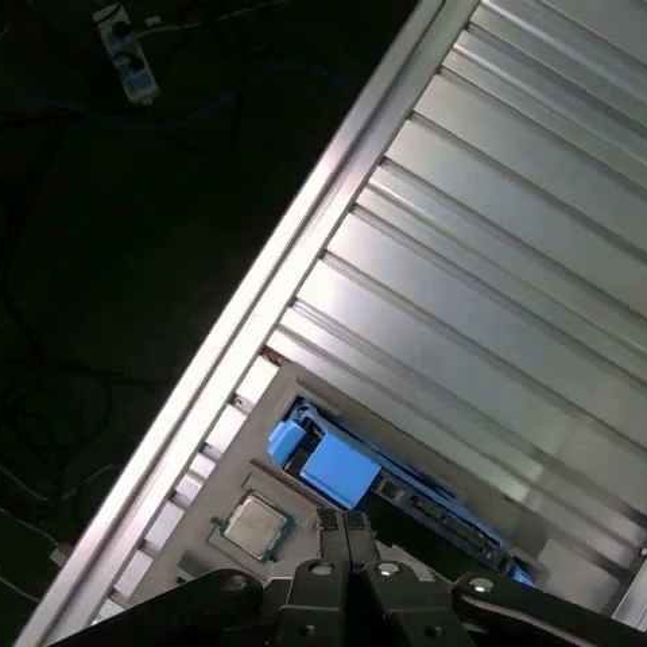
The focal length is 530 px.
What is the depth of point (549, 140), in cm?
38.1
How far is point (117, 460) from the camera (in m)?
1.199
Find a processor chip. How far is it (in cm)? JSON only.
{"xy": [256, 526], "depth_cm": 34.9}
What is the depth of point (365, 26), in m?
1.227
